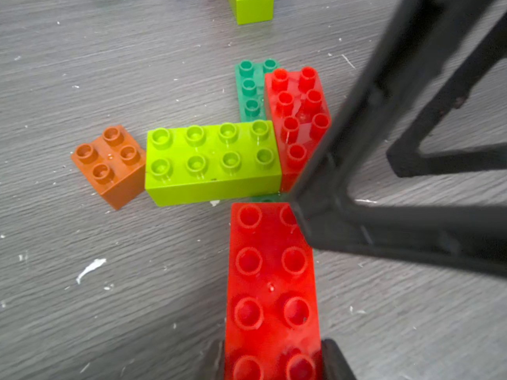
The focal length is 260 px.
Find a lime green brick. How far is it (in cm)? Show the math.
Position in the image: (205, 162)
Edges: (146, 168), (278, 155)
Size in the image = √((278 − 146)² + (168 − 155)²) = 133 px
True size ≈ 6.2 cm
Distance from the camera = focal length × true size ÷ size in the image = 260 × 6.2 ÷ 133 = 12.1 cm
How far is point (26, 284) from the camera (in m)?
0.132
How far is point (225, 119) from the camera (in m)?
0.184
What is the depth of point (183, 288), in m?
0.138
